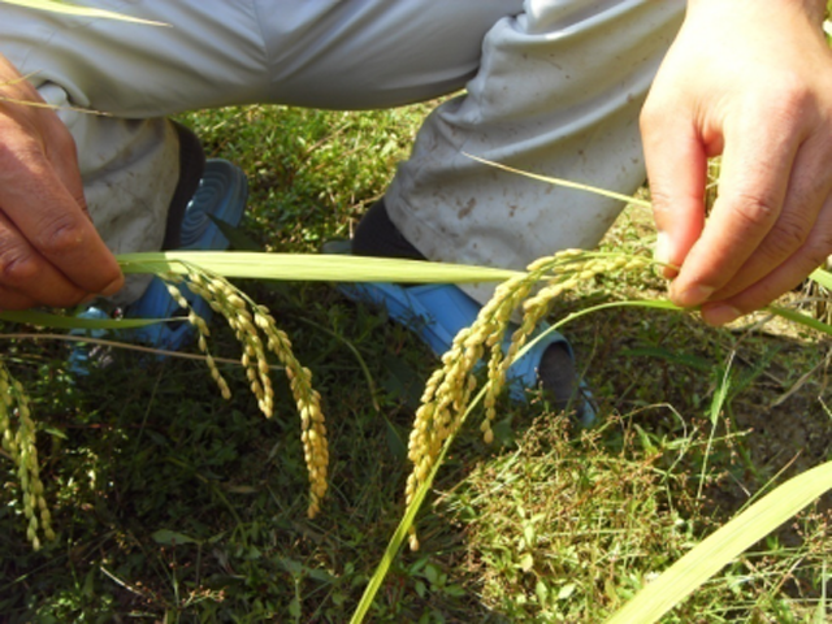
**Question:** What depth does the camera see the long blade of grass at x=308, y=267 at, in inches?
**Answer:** About 23.2 inches

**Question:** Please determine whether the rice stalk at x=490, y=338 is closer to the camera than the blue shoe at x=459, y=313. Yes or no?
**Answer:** Yes

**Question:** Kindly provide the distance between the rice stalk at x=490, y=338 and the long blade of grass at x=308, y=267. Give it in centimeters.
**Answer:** About 10.7 centimeters

